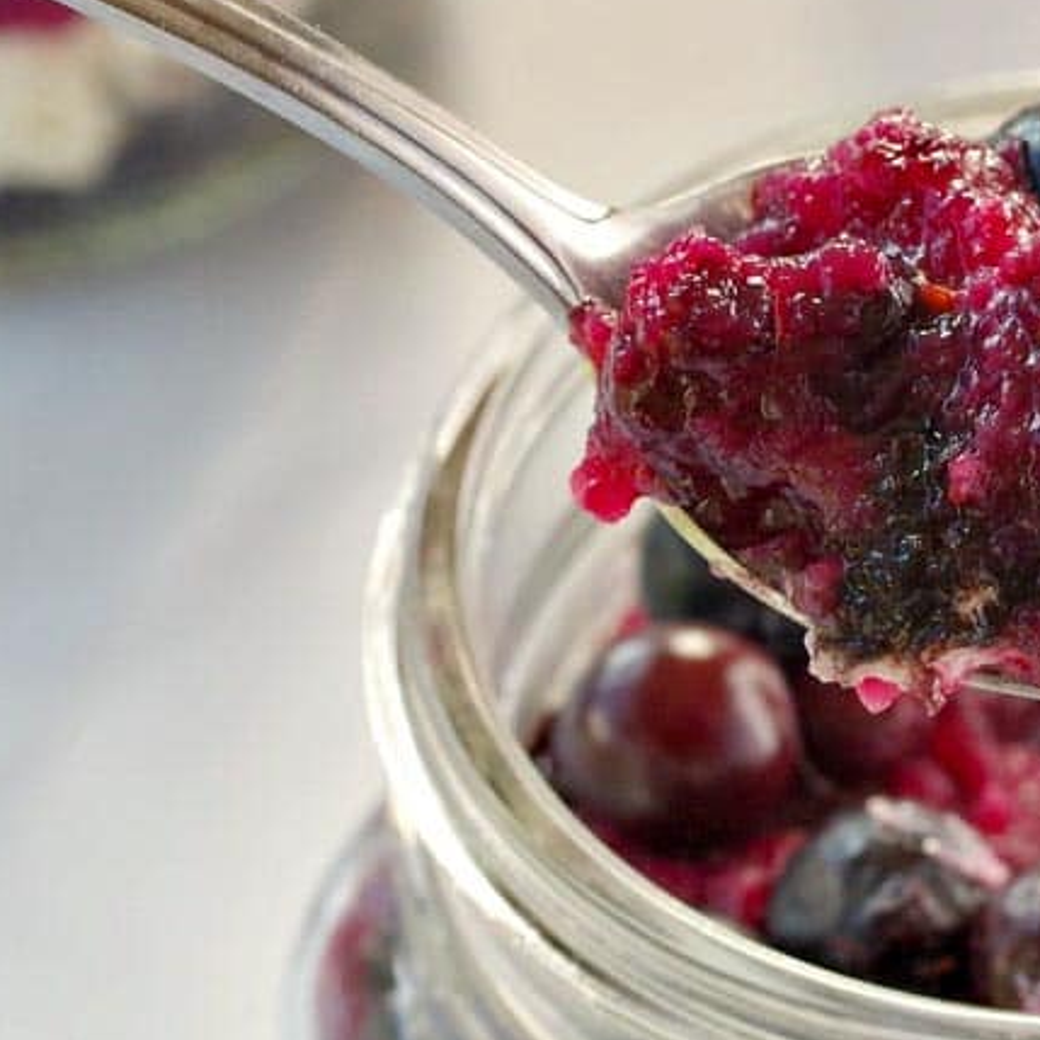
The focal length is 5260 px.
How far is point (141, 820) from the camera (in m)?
0.344
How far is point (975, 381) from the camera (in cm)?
24.8
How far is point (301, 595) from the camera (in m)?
0.361
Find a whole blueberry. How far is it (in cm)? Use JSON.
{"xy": [888, 895], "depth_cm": 25.9}
